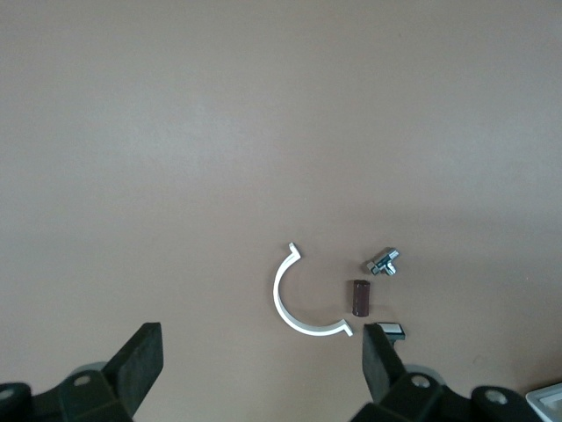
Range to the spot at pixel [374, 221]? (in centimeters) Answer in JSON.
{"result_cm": 61.4}
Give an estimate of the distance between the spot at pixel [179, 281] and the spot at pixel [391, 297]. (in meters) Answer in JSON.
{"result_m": 0.398}
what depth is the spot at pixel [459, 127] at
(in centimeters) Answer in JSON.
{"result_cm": 58.7}
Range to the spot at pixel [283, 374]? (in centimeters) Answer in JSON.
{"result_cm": 66.0}
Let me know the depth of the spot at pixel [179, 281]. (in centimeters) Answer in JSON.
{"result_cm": 64.5}
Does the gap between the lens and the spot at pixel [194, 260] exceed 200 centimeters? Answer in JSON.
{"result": false}
